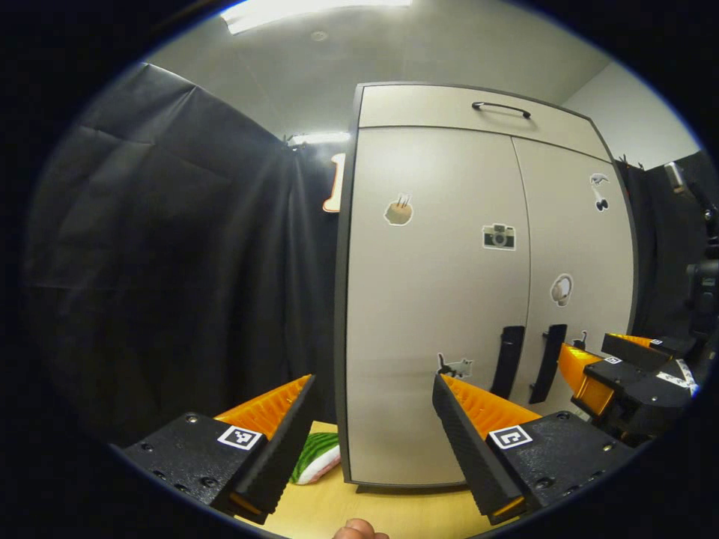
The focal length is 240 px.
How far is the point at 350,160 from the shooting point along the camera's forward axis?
0.32 meters

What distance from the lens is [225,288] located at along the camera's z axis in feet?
2.20

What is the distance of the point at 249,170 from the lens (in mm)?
750

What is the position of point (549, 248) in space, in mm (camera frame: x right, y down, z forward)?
(273, -36, 265)

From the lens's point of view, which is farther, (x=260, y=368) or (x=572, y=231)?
(x=260, y=368)

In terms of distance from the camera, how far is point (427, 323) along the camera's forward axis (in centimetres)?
29.3

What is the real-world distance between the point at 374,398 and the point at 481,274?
0.816 ft

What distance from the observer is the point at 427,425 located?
28.5cm

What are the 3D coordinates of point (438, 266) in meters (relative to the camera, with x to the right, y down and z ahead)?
(0.101, -0.005, 0.294)

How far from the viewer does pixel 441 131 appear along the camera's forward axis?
0.982ft

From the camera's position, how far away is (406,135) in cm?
30.9

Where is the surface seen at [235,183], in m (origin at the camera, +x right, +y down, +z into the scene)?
(-0.431, -0.332, 0.698)

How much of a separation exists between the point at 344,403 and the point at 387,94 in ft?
1.93

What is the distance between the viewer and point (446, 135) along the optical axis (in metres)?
0.30

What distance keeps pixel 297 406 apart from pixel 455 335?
9.63 inches

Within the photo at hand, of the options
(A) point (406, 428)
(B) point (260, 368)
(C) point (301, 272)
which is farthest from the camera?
(C) point (301, 272)

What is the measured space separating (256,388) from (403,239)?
31.96 inches

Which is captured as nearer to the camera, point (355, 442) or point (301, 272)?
point (355, 442)

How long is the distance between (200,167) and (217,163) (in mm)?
76

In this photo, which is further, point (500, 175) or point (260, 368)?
point (260, 368)

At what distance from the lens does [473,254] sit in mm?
286

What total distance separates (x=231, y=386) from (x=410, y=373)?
652 millimetres

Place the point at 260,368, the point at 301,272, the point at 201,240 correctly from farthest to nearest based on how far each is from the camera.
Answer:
the point at 301,272 > the point at 260,368 > the point at 201,240
